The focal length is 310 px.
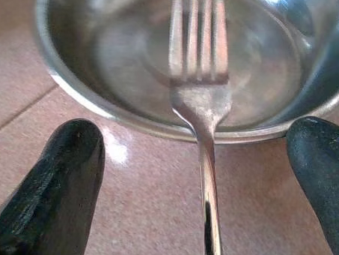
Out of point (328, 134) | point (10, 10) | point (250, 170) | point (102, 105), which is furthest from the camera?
point (10, 10)

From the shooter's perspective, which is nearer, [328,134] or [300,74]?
[328,134]

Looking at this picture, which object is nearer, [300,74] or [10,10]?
[300,74]

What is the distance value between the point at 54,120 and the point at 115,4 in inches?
3.16

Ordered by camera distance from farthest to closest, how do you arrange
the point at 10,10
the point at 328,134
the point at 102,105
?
1. the point at 10,10
2. the point at 102,105
3. the point at 328,134

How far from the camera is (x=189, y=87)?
128 mm

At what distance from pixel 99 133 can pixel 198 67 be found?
0.188ft

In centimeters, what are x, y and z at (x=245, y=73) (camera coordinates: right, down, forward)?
(4.4, -3.1, 17.3)

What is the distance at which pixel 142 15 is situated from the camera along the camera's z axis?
19.0 cm

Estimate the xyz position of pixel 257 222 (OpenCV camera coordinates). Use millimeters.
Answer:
(37, 40, 127)

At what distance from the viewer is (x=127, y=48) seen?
0.18m

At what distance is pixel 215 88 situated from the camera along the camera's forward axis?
12.5 cm

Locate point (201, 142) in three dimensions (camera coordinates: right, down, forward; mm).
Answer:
(12, 5, 111)

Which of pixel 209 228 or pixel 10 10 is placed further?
pixel 10 10

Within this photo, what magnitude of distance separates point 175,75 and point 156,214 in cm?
6.0

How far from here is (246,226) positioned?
0.413 feet

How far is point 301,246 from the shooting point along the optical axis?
0.395 feet

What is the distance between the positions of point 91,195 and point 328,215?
6.5 centimetres

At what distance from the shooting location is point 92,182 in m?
0.09

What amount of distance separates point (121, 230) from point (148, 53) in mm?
102

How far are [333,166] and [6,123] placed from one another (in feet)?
0.49

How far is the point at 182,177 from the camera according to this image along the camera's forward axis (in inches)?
5.45

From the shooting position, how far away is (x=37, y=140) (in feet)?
0.49
